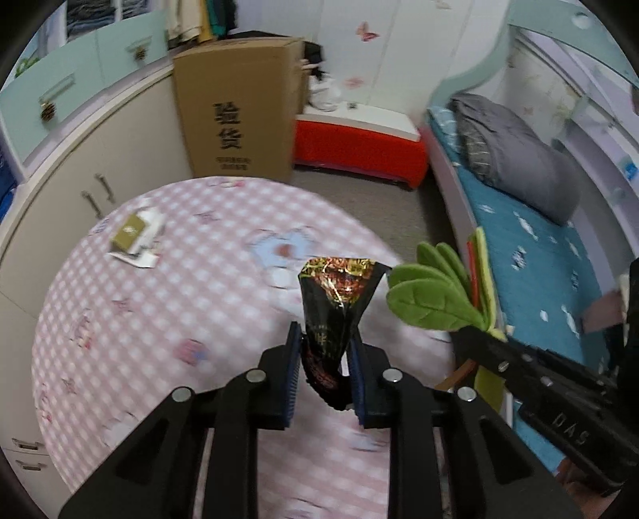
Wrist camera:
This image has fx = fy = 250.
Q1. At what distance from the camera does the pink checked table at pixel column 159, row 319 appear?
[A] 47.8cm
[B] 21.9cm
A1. B

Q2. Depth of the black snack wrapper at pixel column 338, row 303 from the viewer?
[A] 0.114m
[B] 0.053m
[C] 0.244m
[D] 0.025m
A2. A

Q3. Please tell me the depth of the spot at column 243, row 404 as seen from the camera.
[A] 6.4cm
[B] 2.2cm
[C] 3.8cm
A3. A

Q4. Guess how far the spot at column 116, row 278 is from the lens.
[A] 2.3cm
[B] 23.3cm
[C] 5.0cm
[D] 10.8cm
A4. B

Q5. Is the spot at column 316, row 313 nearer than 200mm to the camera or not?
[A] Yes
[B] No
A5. A

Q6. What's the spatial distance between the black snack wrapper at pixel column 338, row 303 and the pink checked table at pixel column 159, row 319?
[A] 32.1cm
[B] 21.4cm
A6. B

